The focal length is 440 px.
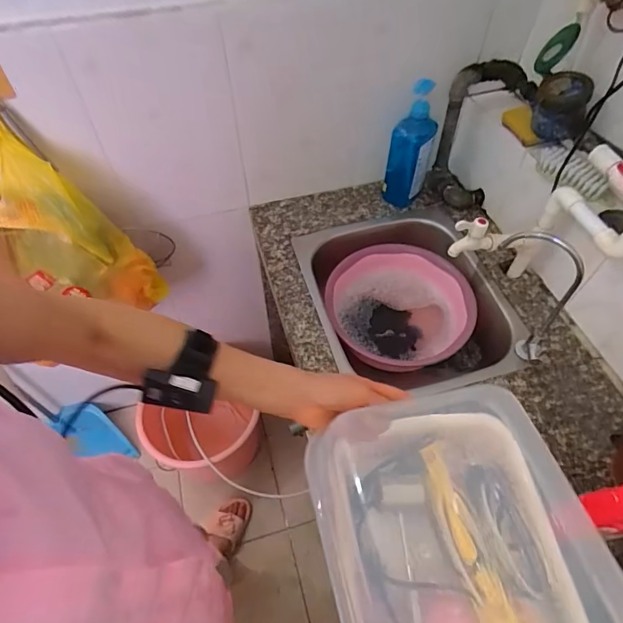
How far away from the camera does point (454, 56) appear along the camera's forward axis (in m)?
0.970

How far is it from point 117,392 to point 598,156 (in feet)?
5.088

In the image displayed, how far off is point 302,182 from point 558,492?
81.4 cm

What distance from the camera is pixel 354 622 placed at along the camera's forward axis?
41.6 cm

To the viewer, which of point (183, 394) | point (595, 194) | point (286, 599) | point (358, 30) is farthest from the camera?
point (286, 599)

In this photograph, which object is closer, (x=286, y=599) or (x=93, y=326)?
(x=93, y=326)

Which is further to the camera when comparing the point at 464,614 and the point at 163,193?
the point at 163,193

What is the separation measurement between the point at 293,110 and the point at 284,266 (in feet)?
1.031

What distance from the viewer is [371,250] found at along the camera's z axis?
3.270 feet

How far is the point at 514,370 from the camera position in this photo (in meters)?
0.768

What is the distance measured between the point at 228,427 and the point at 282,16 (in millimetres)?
1211

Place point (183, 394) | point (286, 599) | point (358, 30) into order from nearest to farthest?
point (183, 394) < point (358, 30) < point (286, 599)

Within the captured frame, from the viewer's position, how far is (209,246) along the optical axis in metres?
1.143

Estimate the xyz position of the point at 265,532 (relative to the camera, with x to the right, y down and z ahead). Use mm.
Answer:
(-147, 706, 1393)

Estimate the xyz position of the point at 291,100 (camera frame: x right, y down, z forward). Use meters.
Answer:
(-0.039, -0.414, 0.856)

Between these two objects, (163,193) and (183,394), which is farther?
(163,193)

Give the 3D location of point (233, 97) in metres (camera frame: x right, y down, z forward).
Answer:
(-0.153, -0.417, 0.849)

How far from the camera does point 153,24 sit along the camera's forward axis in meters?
0.710

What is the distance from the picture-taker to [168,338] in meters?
0.440

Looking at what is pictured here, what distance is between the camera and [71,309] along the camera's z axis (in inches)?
16.22

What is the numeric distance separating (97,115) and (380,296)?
27.76 inches

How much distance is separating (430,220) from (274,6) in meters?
0.528

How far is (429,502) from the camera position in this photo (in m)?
0.556
